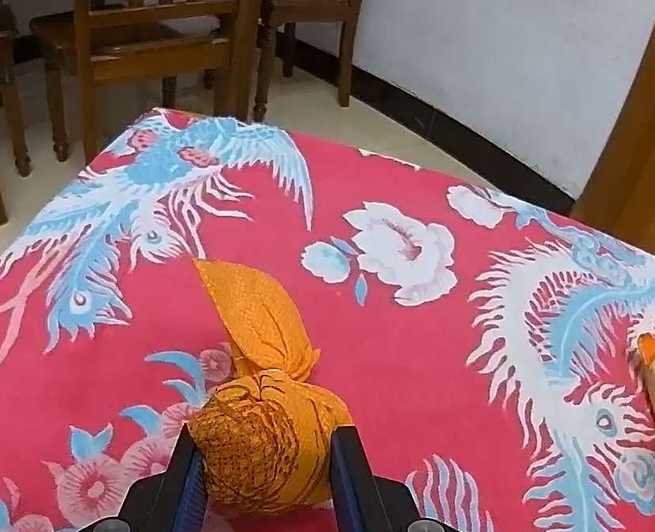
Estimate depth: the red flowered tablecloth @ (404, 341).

Estimated at 0.196 m.

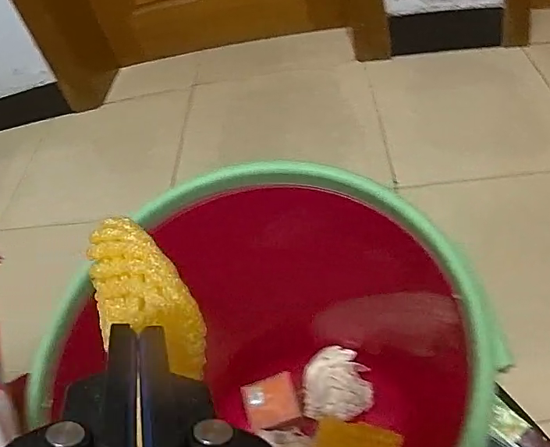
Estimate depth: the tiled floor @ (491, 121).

Estimated at 1.050 m.

